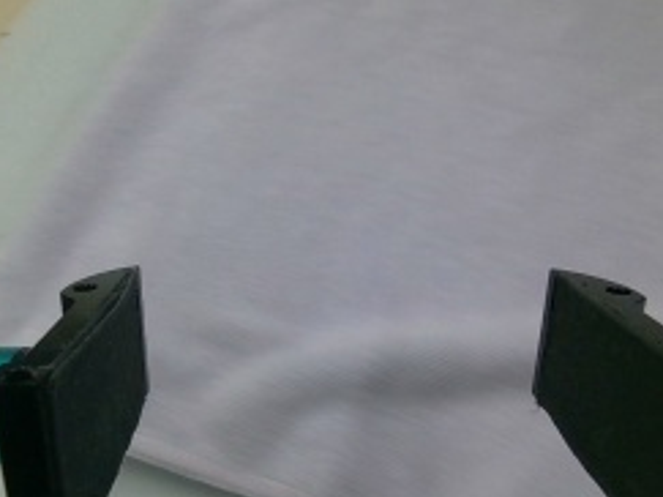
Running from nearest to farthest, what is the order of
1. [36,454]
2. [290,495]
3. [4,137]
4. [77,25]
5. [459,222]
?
[36,454] → [290,495] → [459,222] → [4,137] → [77,25]

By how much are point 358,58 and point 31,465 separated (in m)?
0.232

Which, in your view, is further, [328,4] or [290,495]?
[328,4]

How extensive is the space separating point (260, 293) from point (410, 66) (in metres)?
0.122

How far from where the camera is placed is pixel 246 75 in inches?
10.36

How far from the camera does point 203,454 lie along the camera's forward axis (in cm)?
18.4

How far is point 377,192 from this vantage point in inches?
9.08

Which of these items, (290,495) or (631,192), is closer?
(290,495)

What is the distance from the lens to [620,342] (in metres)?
0.086

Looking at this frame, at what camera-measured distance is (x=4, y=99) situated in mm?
260

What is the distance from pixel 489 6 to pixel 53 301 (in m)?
0.225

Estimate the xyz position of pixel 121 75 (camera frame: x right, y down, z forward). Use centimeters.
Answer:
(-9.6, -7.9, 26.6)

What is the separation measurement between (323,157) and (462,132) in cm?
5.6

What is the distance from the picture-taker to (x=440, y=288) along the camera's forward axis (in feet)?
0.690

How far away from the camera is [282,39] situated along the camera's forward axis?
273mm

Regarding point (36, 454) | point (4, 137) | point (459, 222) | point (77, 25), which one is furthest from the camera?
point (77, 25)

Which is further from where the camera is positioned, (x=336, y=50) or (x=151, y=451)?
(x=336, y=50)

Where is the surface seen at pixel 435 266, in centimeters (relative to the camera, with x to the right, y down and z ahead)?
(3.6, 0.7, 21.4)

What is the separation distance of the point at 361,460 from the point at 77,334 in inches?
4.98

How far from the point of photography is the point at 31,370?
0.066 metres

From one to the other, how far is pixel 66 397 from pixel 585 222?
0.196 meters

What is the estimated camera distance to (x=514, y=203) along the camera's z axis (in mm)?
225

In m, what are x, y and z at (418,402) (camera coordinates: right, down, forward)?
(0.028, 0.050, 0.191)
